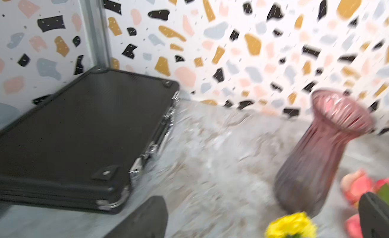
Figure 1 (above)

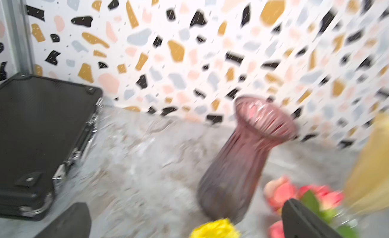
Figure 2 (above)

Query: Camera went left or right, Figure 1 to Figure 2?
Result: right
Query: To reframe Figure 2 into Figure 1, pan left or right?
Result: left
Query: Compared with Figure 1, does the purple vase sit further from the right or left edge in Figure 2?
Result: right
